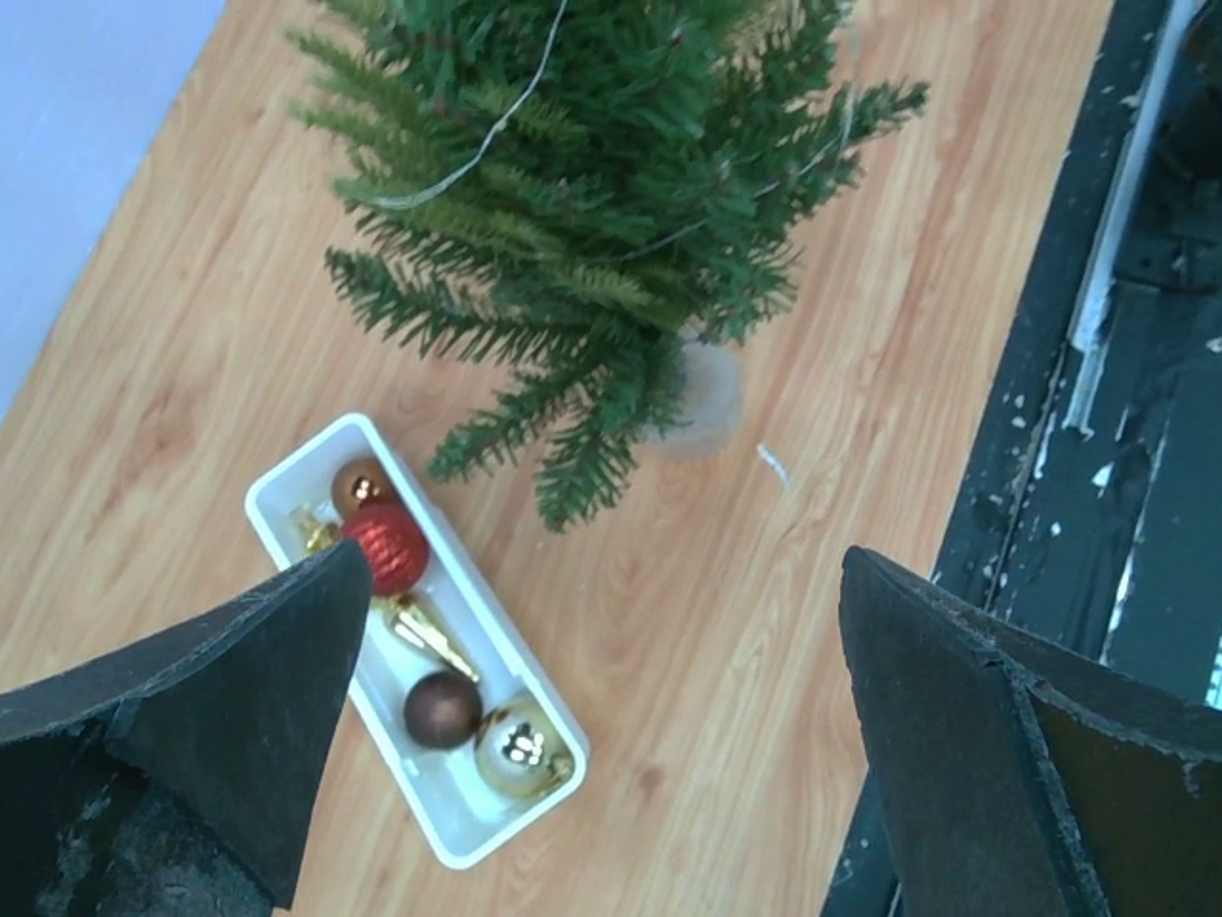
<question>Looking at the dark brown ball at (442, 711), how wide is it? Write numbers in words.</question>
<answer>Five centimetres</answer>
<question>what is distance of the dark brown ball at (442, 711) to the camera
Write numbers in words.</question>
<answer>Forty-nine centimetres</answer>
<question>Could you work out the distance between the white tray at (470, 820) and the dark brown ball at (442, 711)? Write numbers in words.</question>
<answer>Seven centimetres</answer>
